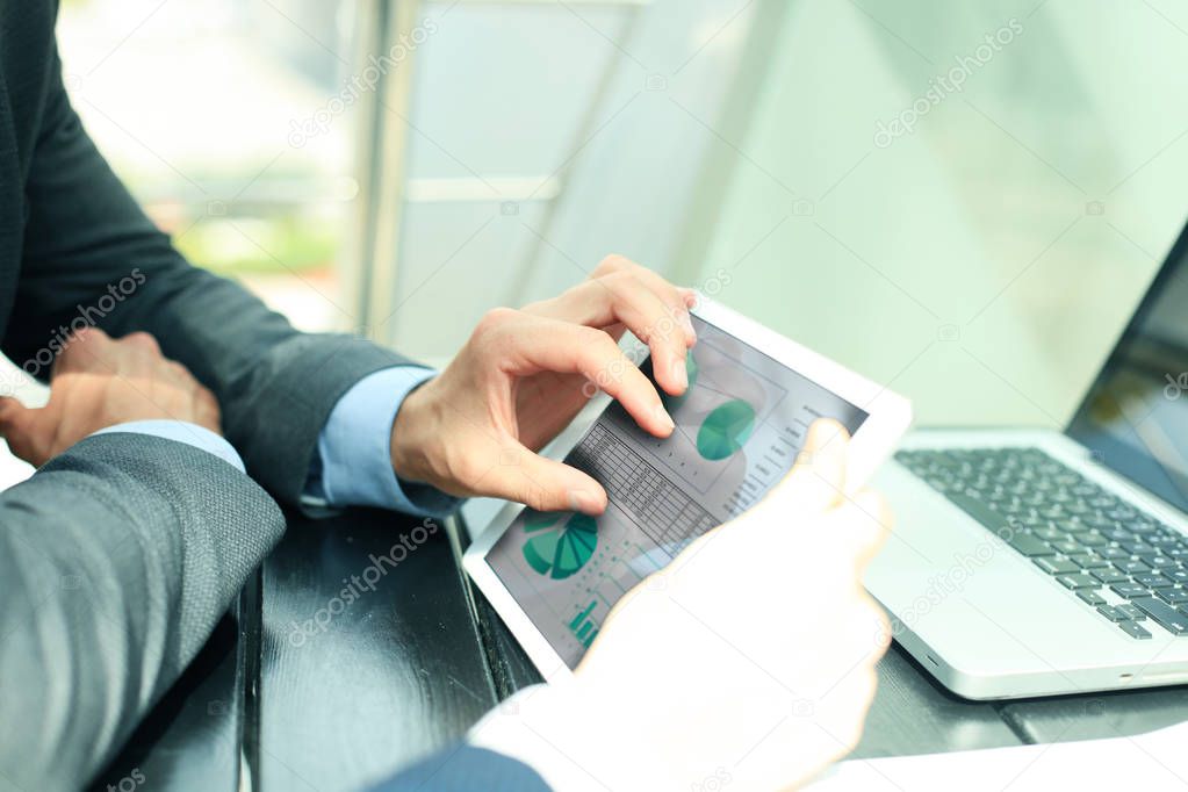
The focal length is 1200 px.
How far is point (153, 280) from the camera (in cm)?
81.8
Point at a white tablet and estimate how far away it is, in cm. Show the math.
Pixel: (670, 479)
Edges: (496, 607), (830, 361)
Apparent span = sqrt((830 - 496)**2 + (607 - 361)**2) = 415 px
Actual span ~ 20.7 cm
Distance = focal length * actual span / apparent span = 1200 * 20.7 / 415 = 59.9 cm
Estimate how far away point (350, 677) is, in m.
0.564
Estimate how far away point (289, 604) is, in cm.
61.2
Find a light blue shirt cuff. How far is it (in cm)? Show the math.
Pixel: (182, 437)
Edges: (99, 430), (243, 461)
Apparent span = sqrt((243 - 99)**2 + (461 - 430)**2) = 147 px
Actual span ~ 7.9 cm
Distance = focal length * actual span / apparent span = 1200 * 7.9 / 147 = 64.5 cm
